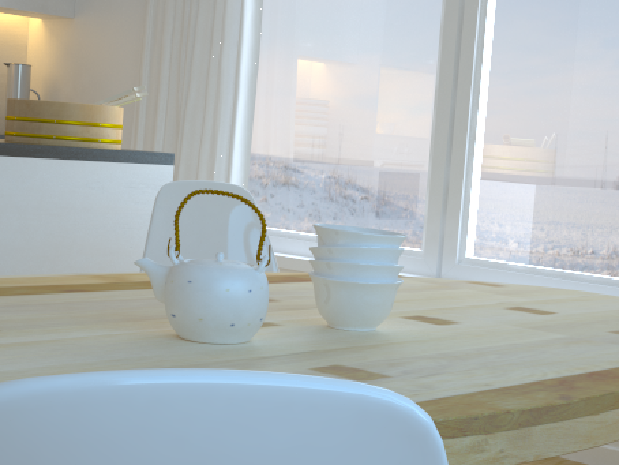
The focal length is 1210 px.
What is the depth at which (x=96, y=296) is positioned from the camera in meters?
2.06

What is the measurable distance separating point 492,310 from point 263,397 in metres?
1.75

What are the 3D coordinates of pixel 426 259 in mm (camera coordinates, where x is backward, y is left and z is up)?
(-4657, -451, -106)

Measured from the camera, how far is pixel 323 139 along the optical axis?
16.6 ft

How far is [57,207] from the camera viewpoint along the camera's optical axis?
3683mm

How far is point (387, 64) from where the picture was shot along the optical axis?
4827 mm

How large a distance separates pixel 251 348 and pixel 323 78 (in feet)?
11.5

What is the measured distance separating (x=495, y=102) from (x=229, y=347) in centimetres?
301

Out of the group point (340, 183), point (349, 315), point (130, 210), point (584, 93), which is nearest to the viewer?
point (349, 315)

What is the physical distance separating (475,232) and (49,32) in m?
2.76

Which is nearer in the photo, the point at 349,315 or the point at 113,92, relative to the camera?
the point at 349,315

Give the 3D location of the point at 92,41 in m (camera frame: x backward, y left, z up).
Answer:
(-5.96, 1.07, 0.94)

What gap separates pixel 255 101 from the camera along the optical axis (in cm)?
533

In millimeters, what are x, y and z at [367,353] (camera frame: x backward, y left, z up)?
(-1684, -81, -170)

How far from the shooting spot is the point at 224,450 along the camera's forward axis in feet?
1.87

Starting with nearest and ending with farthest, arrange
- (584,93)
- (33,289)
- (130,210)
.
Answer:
(33,289) → (130,210) → (584,93)

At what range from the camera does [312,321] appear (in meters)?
1.96

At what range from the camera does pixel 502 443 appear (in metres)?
1.37

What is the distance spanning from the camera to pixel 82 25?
601 centimetres

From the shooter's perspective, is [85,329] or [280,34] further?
[280,34]

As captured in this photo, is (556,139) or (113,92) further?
(113,92)

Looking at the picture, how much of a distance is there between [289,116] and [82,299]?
128 inches

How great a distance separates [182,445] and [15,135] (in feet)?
11.3
